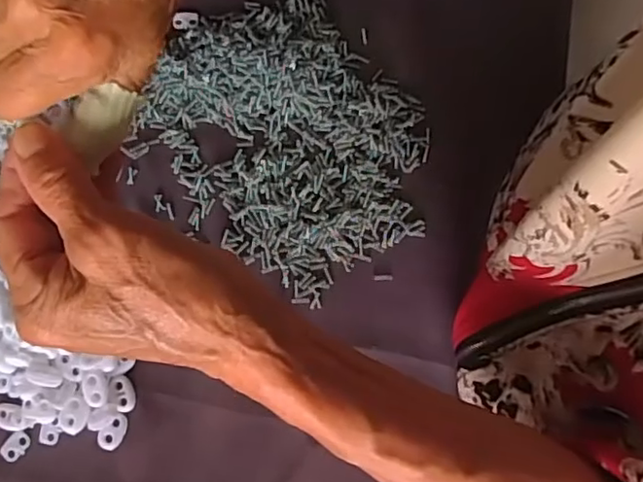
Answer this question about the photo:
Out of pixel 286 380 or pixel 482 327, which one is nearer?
pixel 286 380

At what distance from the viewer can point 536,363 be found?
34.9cm

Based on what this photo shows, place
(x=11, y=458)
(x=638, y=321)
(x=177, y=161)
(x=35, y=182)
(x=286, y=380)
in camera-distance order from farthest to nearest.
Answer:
(x=177, y=161) > (x=11, y=458) > (x=638, y=321) > (x=286, y=380) > (x=35, y=182)

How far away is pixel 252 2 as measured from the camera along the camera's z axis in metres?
0.44

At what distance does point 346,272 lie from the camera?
1.312ft

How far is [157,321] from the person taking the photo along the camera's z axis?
20.1 cm

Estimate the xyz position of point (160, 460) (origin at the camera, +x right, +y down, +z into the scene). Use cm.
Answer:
(-9.9, 13.5, 35.9)

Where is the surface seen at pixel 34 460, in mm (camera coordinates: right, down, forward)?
(-176, 135, 347)

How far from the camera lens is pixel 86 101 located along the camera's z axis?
217 mm

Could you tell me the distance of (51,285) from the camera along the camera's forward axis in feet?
0.65

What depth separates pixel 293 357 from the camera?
0.23 meters

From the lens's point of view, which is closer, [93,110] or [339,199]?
[93,110]

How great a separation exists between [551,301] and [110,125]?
0.24 metres

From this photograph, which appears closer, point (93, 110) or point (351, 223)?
point (93, 110)

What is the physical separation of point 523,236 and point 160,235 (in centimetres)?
19.2

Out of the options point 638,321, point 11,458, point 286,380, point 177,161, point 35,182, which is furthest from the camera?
point 177,161

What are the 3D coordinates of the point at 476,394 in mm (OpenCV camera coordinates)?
(85, 86, 356)

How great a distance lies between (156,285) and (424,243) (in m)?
0.25

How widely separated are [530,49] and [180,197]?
0.32 m

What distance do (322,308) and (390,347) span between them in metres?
0.05

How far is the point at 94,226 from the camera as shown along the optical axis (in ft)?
0.63

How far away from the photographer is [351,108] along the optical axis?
0.42 metres

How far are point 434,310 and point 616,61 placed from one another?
176 mm
